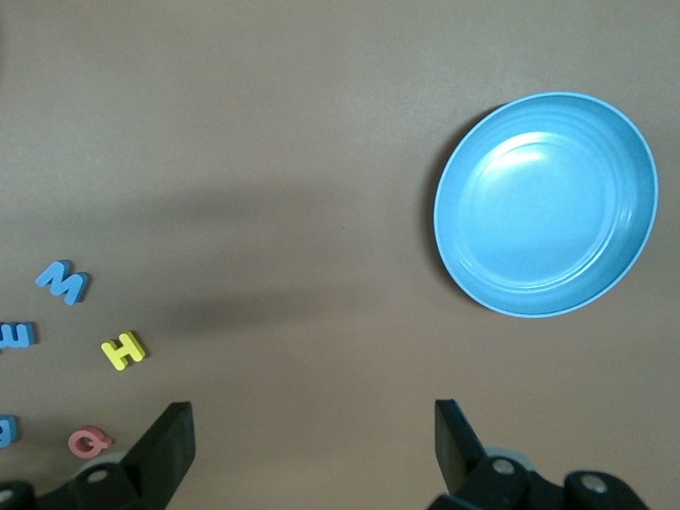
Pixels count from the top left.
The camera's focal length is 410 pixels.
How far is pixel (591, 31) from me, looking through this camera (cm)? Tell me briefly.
Looking through the camera, pixel (591, 31) is about 35 cm away.
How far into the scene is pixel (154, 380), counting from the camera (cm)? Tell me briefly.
Pixel (154, 380) appears at a camera distance of 41 cm.
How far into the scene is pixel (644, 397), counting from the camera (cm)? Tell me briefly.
The estimated depth of pixel (644, 397) from the camera is 43 cm.
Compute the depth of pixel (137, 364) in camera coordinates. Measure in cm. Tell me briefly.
Pixel (137, 364) sits 41 cm from the camera.
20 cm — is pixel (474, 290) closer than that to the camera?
no
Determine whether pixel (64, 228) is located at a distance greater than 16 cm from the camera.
yes
